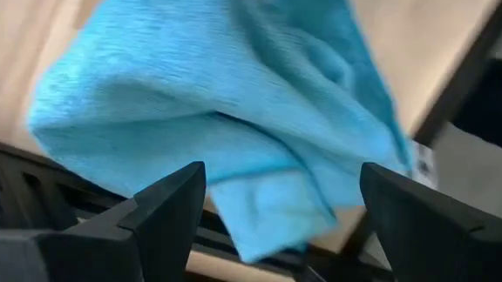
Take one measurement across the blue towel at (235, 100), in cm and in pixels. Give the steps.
True size ≈ 17.2 cm
Endpoints: (113, 191), (351, 15)
Apparent size = √((351 − 113)² + (191 − 15)²) = 296 px
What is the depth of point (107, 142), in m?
0.14
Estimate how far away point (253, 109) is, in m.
0.13
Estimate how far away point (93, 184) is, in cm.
16.3
